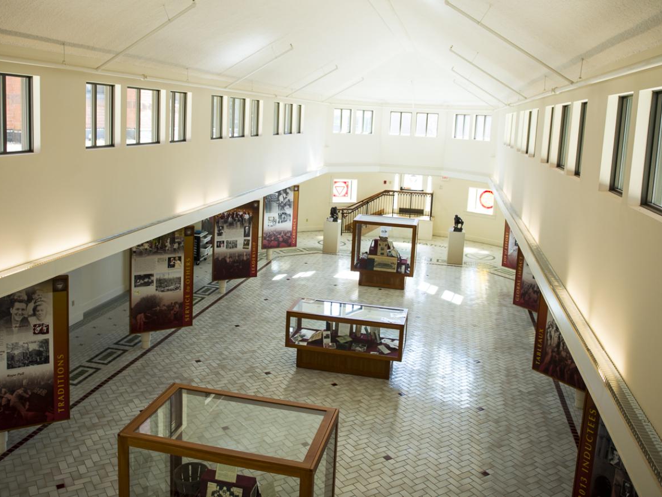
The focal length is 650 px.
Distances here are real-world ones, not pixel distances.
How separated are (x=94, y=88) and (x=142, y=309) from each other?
5087 mm

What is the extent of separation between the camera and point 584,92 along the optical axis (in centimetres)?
937

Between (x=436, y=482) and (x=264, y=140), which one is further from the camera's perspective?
(x=264, y=140)

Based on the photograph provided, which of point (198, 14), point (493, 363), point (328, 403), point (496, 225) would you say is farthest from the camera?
point (496, 225)

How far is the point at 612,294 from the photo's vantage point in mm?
6607

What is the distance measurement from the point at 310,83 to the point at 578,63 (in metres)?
13.1

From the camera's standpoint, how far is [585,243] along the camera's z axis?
323 inches

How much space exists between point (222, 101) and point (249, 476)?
38.4 feet

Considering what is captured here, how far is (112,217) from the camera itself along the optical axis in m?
11.8

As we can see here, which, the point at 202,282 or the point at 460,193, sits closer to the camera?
the point at 202,282

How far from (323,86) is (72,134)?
15.3 meters

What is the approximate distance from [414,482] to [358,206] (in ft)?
66.9

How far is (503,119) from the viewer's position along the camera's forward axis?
23971 millimetres

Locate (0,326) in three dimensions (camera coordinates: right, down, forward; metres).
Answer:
(-4.94, 1.16, 9.57)

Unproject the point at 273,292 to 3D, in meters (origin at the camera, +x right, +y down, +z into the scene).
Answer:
(-1.78, 1.37, 20.08)

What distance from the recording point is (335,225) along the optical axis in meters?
26.0

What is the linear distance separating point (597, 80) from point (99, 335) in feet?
40.6

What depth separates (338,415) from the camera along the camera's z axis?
8112mm

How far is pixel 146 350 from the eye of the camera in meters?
14.8

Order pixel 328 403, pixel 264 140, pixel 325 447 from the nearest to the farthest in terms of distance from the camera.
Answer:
pixel 325 447, pixel 328 403, pixel 264 140

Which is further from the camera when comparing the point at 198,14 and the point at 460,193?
the point at 460,193

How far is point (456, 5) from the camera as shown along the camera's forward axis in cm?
1059

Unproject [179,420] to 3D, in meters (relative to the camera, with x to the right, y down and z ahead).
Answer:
(-1.89, 2.13, 8.02)
